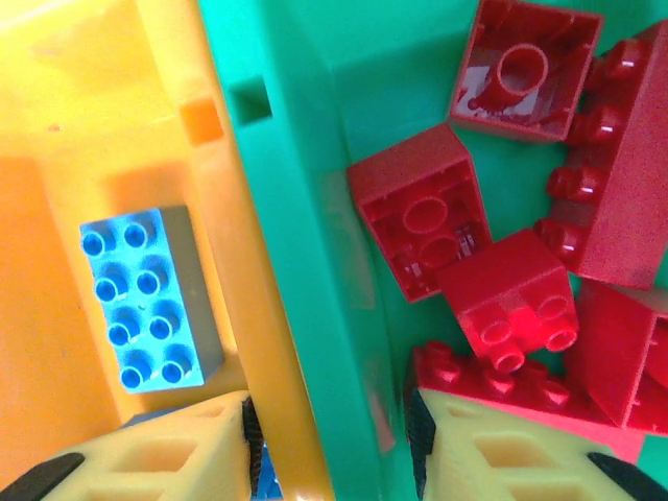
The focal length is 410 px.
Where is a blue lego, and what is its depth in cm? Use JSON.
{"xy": [149, 289], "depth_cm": 14.0}
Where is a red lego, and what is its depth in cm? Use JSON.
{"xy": [415, 193], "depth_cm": 11.6}
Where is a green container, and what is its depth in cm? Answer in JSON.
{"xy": [379, 88], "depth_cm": 13.6}
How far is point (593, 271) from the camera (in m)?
0.108
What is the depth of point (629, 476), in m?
0.057
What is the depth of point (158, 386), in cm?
14.5
